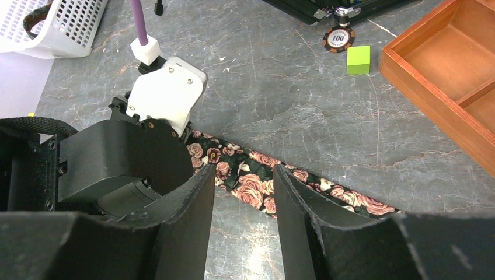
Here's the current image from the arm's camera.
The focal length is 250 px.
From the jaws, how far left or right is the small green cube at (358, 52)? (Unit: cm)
Right: 13.4 cm.
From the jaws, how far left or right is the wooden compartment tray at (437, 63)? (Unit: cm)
Right: 21.6 cm.
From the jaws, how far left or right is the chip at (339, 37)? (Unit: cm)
Right: 12.5 cm.
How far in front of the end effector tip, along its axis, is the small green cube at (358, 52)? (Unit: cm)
About 18.7 cm.
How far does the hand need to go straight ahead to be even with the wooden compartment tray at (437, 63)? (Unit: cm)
About 16.2 cm.
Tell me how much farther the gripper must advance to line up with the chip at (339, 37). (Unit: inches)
About 9.3 in.
